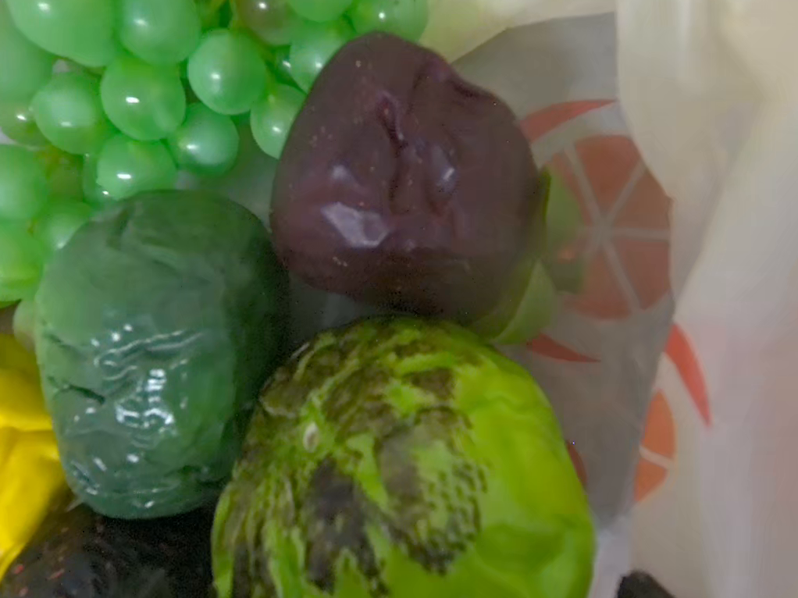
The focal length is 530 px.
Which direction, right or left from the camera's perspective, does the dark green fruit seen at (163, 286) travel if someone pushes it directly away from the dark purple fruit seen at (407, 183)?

left

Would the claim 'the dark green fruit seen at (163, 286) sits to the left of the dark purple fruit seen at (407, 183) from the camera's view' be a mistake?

no

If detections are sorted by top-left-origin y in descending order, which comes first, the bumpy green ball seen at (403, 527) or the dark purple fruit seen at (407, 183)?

the bumpy green ball

